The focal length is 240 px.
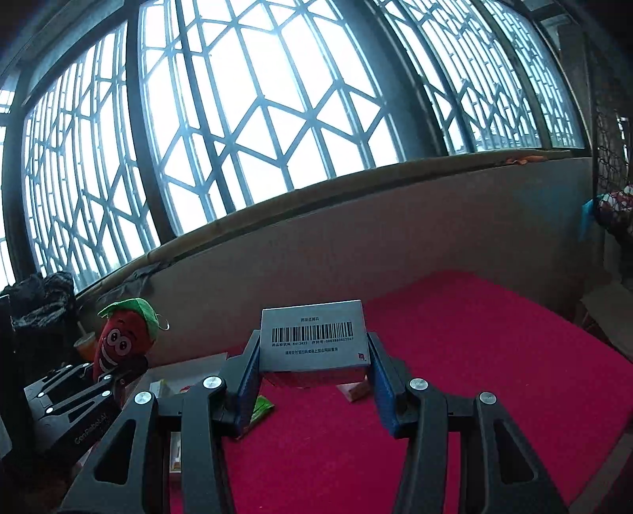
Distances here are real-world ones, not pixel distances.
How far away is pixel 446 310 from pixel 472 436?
0.449m

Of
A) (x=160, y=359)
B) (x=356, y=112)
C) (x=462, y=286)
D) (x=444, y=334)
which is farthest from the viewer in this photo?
(x=356, y=112)

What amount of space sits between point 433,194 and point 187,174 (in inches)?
29.52

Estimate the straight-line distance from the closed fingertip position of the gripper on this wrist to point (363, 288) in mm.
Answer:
481

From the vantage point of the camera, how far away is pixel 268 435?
0.978 ft

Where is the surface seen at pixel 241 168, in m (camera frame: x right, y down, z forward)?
(-0.226, -0.334, 0.702)

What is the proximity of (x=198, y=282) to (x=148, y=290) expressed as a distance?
0.150m

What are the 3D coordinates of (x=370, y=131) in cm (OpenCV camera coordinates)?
(19.8, -48.7, 71.6)

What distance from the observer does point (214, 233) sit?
0.554 m

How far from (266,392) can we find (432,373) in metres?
0.283

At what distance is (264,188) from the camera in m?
0.730

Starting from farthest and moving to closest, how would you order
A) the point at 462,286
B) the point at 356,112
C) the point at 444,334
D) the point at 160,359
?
the point at 356,112 > the point at 160,359 > the point at 462,286 > the point at 444,334

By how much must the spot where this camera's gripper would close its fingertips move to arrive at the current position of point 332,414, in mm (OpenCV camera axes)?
(28, 168, 179)

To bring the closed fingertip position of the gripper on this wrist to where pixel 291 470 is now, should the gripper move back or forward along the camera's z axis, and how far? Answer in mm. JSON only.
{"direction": "forward", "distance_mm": 102}

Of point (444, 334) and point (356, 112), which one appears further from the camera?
point (356, 112)

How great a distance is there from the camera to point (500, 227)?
60.3 cm

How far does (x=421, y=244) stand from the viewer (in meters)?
0.584

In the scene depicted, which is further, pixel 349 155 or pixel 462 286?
pixel 349 155

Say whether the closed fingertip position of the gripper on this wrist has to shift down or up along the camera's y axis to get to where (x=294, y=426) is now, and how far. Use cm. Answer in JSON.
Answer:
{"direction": "down", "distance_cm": 18.8}

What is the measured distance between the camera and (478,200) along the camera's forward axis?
0.573 metres

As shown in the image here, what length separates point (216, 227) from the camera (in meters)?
0.551

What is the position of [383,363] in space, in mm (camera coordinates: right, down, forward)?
(29, 37, 92)

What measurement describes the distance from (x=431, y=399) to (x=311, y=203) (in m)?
0.550

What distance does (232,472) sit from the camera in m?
0.238

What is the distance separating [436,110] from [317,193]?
0.638 m

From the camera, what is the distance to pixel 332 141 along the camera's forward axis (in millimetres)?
714
